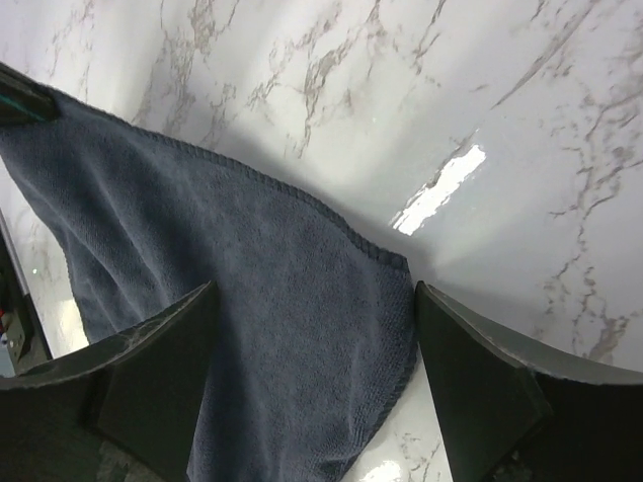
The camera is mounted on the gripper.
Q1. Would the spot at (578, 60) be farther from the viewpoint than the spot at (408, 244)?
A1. No

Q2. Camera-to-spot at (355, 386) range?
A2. 17.1 cm

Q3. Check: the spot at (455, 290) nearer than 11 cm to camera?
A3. No

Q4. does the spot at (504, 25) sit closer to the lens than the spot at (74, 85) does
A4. Yes

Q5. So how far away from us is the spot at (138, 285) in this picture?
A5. 24.8 cm

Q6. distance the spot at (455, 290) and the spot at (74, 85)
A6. 36.9 cm

